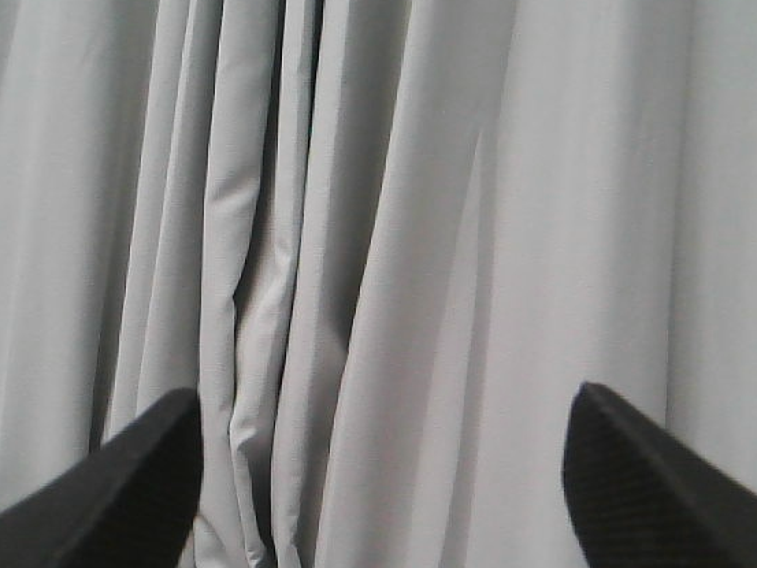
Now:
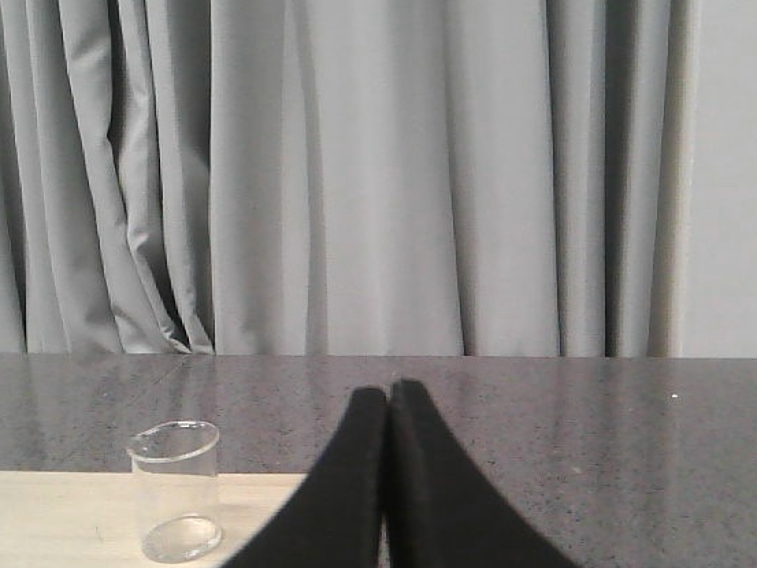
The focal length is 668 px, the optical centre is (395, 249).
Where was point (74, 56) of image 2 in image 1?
[214, 199]
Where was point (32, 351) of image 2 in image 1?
hidden
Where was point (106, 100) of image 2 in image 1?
[240, 254]
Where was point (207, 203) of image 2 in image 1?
[335, 397]
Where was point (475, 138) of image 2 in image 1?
[710, 373]
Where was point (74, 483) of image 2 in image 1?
out of view
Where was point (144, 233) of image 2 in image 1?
[251, 426]
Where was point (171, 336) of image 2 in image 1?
[258, 565]
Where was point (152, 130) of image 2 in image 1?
[287, 299]
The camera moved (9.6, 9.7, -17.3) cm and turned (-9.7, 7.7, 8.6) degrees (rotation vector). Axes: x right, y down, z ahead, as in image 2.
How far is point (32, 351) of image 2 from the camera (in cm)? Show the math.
Match in image 1: hidden, so can't triangulate
Depth ≈ 81.9 cm
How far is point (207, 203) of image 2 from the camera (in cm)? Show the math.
Match in image 1: (335, 397)
Lens distortion: small
With the camera's turn undone = (335, 397) rotated by (9.7, -7.7, -8.6) degrees = (260, 297)
Parallax in y = 297 − 203 = 94 px
Pixels from centre = 297 − 249 = 48 px
Depth = (focal length × move down − pixels from centre × move ahead) / parallax = (668 × 9.7 − 48 × (-17.3)) / 94 = (6479.6 − (-830.4)) / 94 = 7310 / 94 = 77.8 cm
